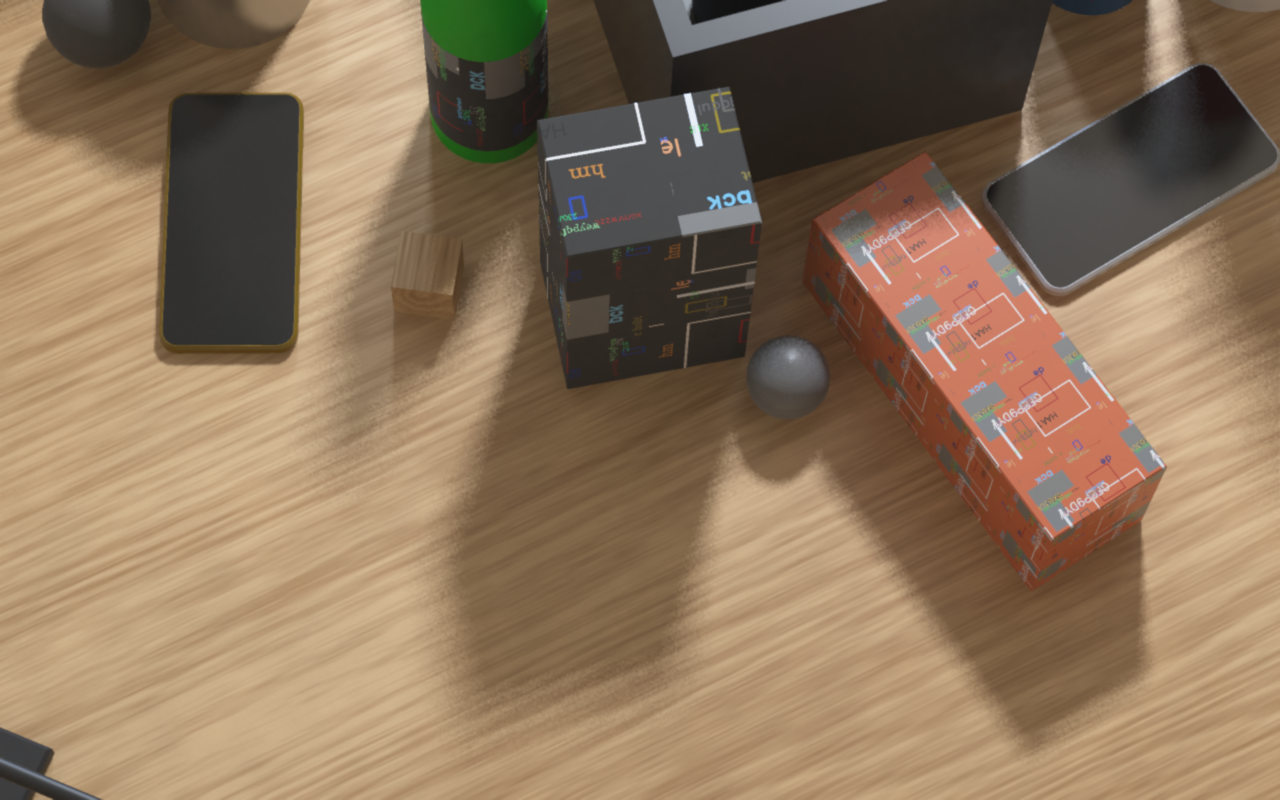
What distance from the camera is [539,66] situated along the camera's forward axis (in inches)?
66.44

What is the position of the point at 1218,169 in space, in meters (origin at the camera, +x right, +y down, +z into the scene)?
(0.305, -0.121, 1.754)

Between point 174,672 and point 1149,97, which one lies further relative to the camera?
point 1149,97

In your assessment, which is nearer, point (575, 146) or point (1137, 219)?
point (575, 146)

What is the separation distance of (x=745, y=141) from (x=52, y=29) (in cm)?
36.7

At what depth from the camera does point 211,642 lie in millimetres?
1656

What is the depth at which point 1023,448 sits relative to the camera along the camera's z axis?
161.7 centimetres

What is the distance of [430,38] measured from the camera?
1656 mm

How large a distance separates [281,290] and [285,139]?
0.087 m

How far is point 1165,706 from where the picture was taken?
165.3cm

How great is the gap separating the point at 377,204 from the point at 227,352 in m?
0.114

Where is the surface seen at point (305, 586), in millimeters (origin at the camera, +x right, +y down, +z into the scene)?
(-168, 93, 1668)

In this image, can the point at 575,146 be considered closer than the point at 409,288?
Yes

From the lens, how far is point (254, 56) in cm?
177.7

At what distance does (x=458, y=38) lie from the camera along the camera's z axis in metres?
1.630

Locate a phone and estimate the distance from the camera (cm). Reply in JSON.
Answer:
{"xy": [1130, 179], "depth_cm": 175.0}

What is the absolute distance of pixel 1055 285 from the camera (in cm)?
172.7

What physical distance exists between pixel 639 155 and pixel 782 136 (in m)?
0.157

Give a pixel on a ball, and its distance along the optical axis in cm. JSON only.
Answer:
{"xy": [788, 377], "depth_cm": 167.0}
